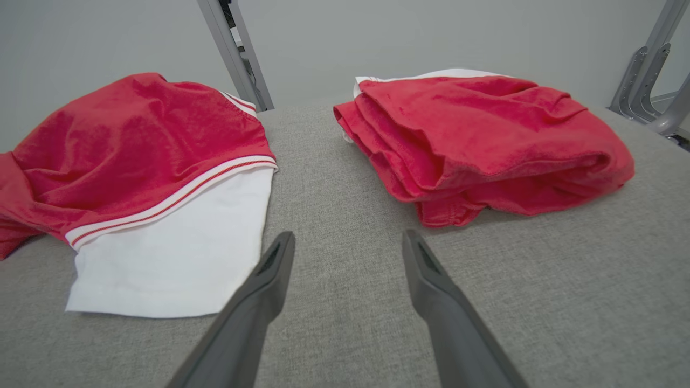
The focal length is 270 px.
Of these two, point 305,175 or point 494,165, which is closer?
point 494,165

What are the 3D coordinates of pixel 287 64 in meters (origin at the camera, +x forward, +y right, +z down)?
(0.572, -0.124, -0.325)

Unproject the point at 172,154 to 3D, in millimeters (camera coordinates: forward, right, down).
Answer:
(215, -140, -49)

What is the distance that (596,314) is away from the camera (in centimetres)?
10.6

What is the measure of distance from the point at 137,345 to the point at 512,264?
19.0 centimetres

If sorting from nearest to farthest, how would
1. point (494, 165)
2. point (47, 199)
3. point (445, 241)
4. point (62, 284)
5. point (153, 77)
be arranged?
point (494, 165), point (445, 241), point (62, 284), point (47, 199), point (153, 77)

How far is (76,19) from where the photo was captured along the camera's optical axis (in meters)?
0.452

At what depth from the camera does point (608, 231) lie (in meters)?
0.134

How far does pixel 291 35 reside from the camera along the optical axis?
538 millimetres

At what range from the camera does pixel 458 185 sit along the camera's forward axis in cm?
12.6

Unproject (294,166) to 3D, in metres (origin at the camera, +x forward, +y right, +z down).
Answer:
(0.217, -0.041, -0.040)

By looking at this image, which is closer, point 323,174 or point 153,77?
point 323,174

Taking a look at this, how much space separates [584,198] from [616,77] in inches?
33.46

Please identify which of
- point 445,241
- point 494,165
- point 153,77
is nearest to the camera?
point 494,165

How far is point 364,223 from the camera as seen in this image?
0.521ft

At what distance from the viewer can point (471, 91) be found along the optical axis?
164 millimetres

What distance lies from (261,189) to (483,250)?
5.82 inches

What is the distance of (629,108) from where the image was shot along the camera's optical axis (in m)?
0.684

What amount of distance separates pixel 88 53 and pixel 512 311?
76.9 cm

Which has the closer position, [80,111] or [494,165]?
[494,165]

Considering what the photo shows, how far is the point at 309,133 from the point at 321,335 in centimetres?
19.6

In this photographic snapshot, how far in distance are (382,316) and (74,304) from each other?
0.164 meters

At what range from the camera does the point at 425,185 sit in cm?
12.2
